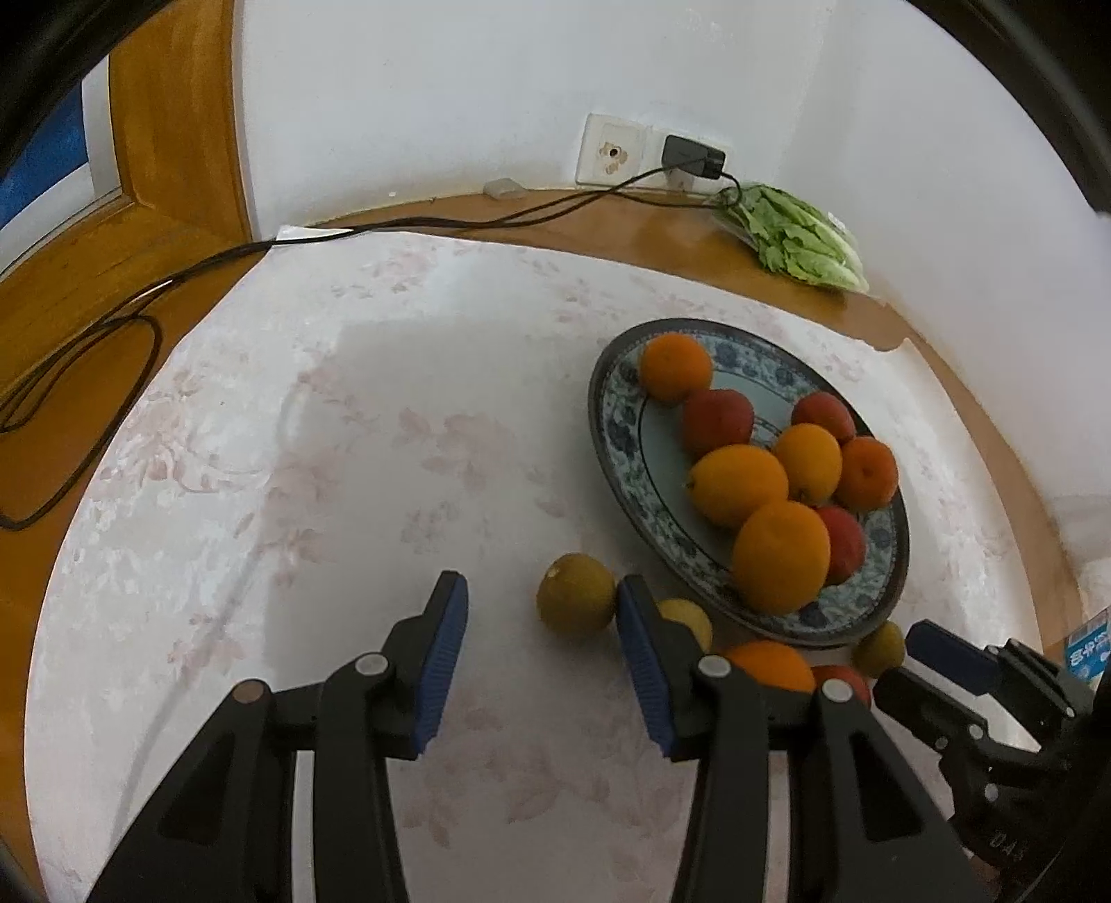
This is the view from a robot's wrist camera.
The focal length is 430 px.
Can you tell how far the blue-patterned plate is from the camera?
about 0.162 meters
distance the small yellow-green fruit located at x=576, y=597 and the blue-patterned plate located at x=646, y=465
about 0.069 meters
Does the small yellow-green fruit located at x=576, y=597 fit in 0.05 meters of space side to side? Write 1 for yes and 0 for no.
1
